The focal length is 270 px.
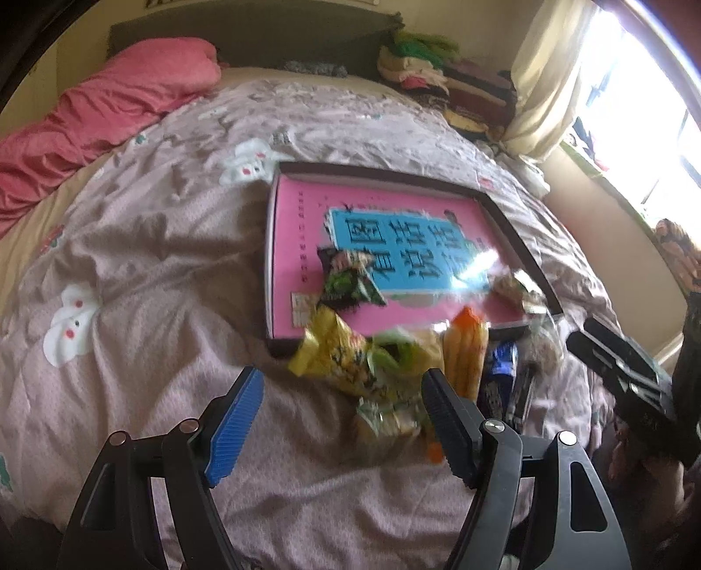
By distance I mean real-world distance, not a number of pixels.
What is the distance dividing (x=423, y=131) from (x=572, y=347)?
2.398ft

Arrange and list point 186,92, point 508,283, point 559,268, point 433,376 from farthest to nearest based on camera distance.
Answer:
point 186,92
point 559,268
point 508,283
point 433,376

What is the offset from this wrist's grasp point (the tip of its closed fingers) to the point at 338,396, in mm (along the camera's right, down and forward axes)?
(-3, 23, 24)

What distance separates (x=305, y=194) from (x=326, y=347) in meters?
0.206

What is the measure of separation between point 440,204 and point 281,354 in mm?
299

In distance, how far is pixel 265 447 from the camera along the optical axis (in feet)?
0.446

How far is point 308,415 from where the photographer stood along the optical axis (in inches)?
5.77

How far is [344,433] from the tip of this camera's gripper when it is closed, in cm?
5.0

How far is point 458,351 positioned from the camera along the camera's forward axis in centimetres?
15.3

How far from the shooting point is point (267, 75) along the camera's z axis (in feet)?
3.388

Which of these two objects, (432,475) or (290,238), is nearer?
(432,475)

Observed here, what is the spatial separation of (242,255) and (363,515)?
211 millimetres

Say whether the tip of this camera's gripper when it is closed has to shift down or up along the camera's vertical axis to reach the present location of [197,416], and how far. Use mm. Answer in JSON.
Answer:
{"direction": "down", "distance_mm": 29}

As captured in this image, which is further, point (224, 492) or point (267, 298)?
point (267, 298)

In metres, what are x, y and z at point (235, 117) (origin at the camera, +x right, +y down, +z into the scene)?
(-0.223, -0.372, 0.428)

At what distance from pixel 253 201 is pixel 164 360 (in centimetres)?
18.5

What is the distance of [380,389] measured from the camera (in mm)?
150

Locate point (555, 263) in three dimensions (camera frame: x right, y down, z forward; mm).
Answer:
(314, -54, 312)

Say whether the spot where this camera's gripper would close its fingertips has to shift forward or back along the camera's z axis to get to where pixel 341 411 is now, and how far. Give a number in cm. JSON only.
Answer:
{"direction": "forward", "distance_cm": 2.2}

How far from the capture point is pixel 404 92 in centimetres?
126.5

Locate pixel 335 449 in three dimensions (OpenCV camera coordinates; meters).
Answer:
(-0.006, 0.090, 0.146)

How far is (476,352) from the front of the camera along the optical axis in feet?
0.496

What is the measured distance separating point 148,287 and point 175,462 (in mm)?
185

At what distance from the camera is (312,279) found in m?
0.226

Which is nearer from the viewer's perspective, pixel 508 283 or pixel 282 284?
pixel 282 284

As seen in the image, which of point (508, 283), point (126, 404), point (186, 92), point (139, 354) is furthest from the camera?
point (186, 92)

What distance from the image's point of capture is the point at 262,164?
31.7cm
